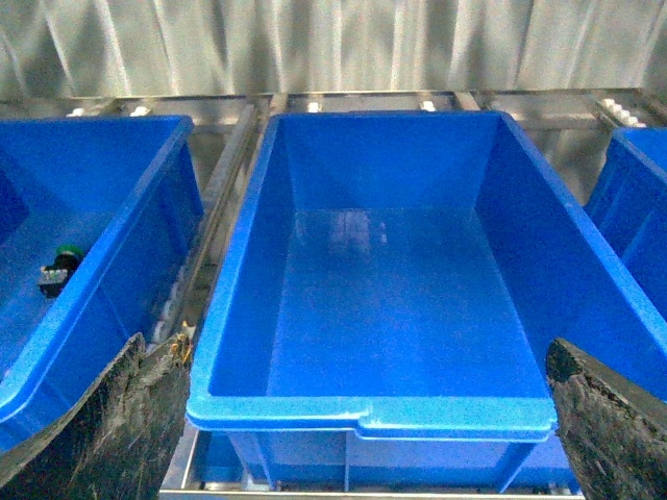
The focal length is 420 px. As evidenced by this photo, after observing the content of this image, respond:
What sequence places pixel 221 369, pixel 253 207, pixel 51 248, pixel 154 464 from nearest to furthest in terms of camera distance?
pixel 154 464
pixel 221 369
pixel 253 207
pixel 51 248

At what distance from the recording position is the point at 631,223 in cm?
53.1

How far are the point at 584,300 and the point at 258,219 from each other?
346mm

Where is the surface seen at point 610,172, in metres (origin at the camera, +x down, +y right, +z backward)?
(-0.115, 0.383, -0.571)

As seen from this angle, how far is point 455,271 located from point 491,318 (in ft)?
0.315

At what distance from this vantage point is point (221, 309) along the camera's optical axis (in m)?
0.336

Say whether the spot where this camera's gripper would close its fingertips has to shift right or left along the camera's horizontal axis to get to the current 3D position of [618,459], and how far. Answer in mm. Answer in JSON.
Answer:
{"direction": "right", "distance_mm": 45}

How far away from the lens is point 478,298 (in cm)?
56.7

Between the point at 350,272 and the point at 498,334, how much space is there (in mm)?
219

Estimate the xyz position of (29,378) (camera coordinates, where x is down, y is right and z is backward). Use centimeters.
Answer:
(8.7, -21.4, -28.9)

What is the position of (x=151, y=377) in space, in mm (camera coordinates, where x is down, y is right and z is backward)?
(24, -36, -82)

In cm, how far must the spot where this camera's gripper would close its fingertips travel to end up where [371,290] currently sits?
48.8

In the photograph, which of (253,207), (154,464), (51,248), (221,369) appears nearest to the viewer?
(154,464)

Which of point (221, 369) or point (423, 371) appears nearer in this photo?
point (221, 369)

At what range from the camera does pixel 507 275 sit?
1.908 feet

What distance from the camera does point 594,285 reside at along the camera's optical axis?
14.52 inches

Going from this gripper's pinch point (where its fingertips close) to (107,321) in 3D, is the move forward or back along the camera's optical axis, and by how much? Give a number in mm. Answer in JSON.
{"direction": "forward", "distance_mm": 300}

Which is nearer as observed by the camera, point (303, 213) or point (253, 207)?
point (253, 207)

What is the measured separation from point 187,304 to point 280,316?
122 mm

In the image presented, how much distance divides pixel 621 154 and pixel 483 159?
0.188 metres

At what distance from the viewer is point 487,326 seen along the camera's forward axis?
52.9cm

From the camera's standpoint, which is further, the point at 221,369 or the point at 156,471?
the point at 221,369

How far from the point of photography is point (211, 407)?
0.868ft

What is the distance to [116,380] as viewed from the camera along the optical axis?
0.260ft

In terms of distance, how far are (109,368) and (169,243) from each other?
53.8 centimetres

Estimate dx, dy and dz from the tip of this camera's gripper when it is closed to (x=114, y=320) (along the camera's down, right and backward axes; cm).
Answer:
(4.3, -22.9, -31.5)

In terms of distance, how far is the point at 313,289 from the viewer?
1.944 ft
